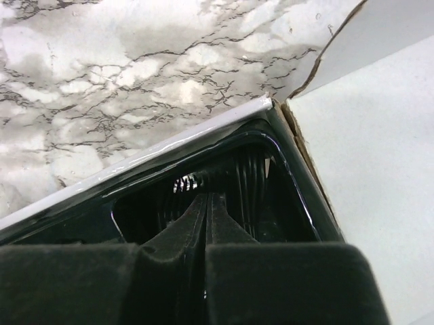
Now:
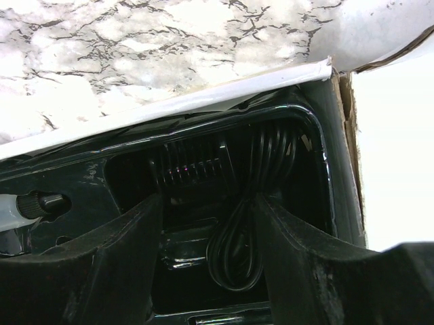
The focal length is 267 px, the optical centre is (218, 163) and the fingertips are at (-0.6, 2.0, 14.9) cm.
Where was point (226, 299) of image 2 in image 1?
out of view
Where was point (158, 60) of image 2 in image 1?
[150, 128]
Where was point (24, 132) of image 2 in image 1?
[43, 194]
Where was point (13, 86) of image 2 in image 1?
[36, 157]
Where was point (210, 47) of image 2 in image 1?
[191, 115]
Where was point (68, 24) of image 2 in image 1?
[80, 107]
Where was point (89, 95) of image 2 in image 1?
[96, 159]
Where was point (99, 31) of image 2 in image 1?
[103, 110]
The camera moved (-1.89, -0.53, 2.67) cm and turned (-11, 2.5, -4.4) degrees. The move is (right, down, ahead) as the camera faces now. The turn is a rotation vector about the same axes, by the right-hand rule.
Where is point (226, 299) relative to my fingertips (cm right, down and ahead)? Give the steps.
Same point in image 1: out of view, so can't triangulate
Depth by eye: about 14.9 cm
Right of the camera = (x - centre x) * depth / focal length = (226 - 218) * 14.9 / 267 = 0.4 cm
Down from the camera = (y - centre y) * depth / focal length = (299 - 163) * 14.9 / 267 = 7.6 cm
From the fingertips = (right, down, depth) - fingertips = (0.4, 7.6, 14.9) - (-0.6, 2.0, 14.9) = (1.0, 5.6, 0.0) cm
Would closing now pinch that exact spot? no
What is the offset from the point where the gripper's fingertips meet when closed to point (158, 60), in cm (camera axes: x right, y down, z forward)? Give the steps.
Same point in image 1: (150, 128)
Lens distortion: small
Corrected for the turn = (150, 128) rotated by (11, -2.5, 4.4) degrees = (139, 67)
Shift in x = 139 - 158 = -19 px
Pixels from centre = 139 - 218 = -79 px
Depth = (focal length * move right - pixels from centre * move ahead) / shift = (267 * (-1.89) - (-79) * 2.67) / (-19) = (-504.63 - (-210.93)) / (-19) = -293.7 / (-19) = 15.5 cm
Right of the camera = (x - centre x) * depth / focal length = (158 - 218) * 15.5 / 267 = -3.5 cm
Down from the camera = (y - centre y) * depth / focal length = (60 - 163) * 15.5 / 267 = -6.0 cm
From the fingertips = (right, down, depth) - fingertips = (-3.5, -6.0, 15.5) - (-0.6, 2.0, 14.9) = (-2.9, -8.0, 0.6) cm
Would closing now pinch that exact spot? no
